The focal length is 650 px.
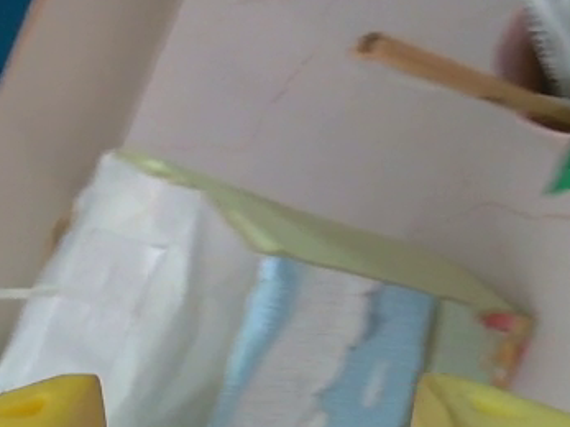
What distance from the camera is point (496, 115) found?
457 mm

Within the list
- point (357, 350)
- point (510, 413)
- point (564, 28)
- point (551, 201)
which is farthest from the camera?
point (551, 201)

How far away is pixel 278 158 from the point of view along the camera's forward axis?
0.567 m

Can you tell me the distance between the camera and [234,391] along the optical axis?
21.2 cm

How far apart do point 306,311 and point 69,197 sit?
0.584 m

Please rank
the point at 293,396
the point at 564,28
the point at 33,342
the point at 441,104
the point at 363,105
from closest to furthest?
the point at 293,396 → the point at 33,342 → the point at 564,28 → the point at 441,104 → the point at 363,105

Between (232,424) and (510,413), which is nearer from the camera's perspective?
(510,413)

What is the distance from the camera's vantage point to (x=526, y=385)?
0.411 meters

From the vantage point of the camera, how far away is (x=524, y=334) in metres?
0.407

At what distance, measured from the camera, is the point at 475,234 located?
0.451 meters

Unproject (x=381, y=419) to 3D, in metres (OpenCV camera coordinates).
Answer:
(0.042, 0.089, 0.288)

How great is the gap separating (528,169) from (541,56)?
104 millimetres

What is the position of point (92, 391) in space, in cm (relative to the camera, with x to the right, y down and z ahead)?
(-2.6, 2.4, 8.9)

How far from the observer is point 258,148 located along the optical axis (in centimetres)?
58.4

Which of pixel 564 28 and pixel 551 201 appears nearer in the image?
pixel 564 28

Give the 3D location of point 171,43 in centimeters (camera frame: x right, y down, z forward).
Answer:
(-12.4, -18.6, 69.1)

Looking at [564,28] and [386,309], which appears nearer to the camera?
[386,309]

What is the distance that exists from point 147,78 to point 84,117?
0.089 meters

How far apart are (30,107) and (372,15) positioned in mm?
376

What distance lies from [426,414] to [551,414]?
16 mm

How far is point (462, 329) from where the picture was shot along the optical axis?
32.7 centimetres

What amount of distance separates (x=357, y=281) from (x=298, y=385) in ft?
0.146

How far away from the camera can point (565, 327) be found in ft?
1.330
